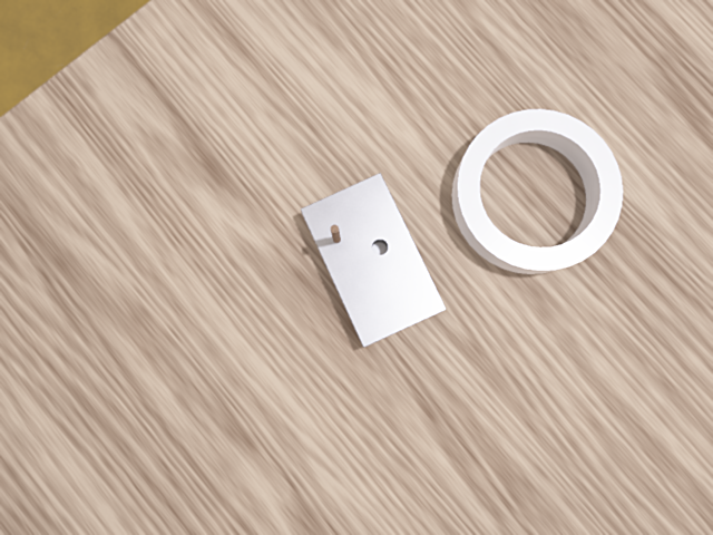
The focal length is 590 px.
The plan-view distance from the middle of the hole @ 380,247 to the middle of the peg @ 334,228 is 28 mm.
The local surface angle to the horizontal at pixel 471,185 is 0°.
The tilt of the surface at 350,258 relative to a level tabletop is 0°.
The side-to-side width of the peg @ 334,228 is 5 mm.
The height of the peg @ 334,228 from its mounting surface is 36 mm.
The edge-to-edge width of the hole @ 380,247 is 11 mm.
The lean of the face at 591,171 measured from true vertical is 1°.
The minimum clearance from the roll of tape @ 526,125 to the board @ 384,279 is 34 mm.
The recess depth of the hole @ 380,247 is 14 mm.
